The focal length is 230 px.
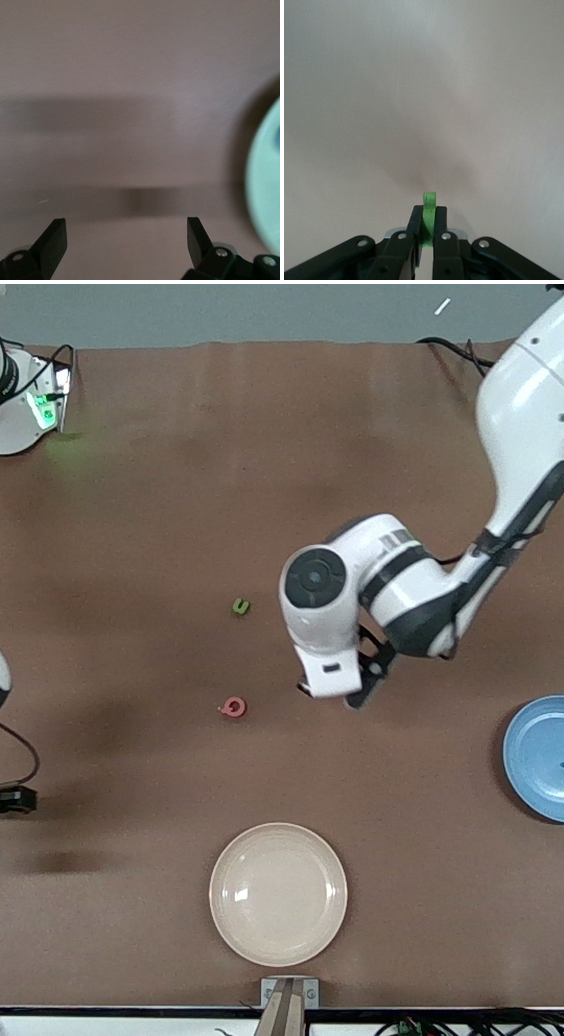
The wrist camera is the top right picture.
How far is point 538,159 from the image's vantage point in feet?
0.603

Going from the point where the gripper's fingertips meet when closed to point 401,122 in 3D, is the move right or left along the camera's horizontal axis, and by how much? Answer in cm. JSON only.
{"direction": "left", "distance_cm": 2.4}

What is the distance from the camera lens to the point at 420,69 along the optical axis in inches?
7.78

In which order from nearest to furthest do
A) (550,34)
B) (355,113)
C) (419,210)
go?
1. (419,210)
2. (550,34)
3. (355,113)

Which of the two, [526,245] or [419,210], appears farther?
[526,245]

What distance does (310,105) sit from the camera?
0.220m

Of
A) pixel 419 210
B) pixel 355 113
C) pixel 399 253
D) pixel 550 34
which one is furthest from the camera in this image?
pixel 355 113

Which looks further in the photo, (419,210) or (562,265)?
(562,265)

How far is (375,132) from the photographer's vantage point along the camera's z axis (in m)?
0.210

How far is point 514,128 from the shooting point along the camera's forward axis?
18.6 cm

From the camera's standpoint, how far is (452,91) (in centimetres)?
19.3

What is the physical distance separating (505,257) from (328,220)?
18.4cm

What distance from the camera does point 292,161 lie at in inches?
8.99

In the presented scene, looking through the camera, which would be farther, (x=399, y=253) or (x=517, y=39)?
(x=517, y=39)

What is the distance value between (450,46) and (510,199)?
142 millimetres

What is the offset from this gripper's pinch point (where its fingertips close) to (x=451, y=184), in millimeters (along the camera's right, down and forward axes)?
(21, -24, 36)

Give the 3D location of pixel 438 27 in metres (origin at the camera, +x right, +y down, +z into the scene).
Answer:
(0.012, -0.095, 0.192)

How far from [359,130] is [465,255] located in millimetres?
147

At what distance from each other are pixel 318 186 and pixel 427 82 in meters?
0.144

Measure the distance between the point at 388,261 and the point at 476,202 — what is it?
0.399 ft

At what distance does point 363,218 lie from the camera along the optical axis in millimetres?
219

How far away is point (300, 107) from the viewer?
0.222 metres

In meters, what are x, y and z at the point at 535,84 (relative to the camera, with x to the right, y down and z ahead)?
(0.092, -0.046, 0.180)

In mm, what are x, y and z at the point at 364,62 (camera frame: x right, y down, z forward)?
(-53, -69, 207)

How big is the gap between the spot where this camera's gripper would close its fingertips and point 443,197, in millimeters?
43

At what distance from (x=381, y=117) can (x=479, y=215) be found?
0.124 meters

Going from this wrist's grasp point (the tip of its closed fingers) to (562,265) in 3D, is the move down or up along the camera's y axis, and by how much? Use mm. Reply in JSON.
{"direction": "down", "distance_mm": 47}
